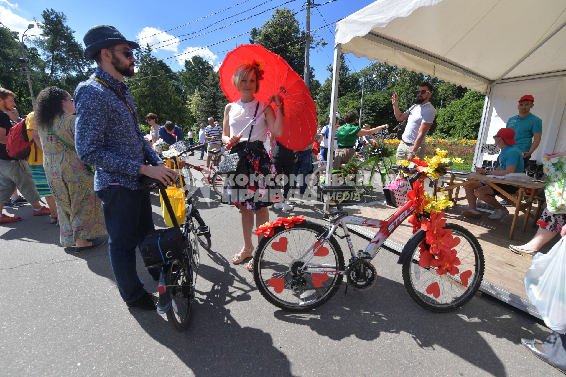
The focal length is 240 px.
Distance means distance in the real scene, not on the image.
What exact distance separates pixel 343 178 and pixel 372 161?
4.13 ft

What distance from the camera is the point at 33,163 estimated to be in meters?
3.68

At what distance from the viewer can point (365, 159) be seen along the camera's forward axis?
620cm

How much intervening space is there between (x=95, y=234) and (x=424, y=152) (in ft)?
16.9

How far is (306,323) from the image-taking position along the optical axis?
6.33 ft

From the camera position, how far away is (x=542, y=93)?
15.9 feet

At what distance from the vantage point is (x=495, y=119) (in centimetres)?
547

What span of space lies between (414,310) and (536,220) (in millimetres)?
2980

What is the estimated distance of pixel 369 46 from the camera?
389 centimetres

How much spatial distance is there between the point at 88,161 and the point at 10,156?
3913mm

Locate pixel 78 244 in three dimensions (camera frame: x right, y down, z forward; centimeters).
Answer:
(-256, 70, 301)

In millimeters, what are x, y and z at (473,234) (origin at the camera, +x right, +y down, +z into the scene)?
(2668, 637, 3359)

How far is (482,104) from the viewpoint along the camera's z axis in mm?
20250

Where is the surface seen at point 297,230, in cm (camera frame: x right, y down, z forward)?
(12, 34, 198)

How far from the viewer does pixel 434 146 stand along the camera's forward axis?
543 inches

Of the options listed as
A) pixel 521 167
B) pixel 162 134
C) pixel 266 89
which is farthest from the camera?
pixel 162 134

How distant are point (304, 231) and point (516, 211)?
292cm

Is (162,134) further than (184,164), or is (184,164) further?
(162,134)

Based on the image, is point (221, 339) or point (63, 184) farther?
point (63, 184)

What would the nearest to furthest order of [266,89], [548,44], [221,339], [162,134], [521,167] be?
[221,339] < [266,89] < [521,167] < [548,44] < [162,134]

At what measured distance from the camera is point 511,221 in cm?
380

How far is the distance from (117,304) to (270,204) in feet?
5.33
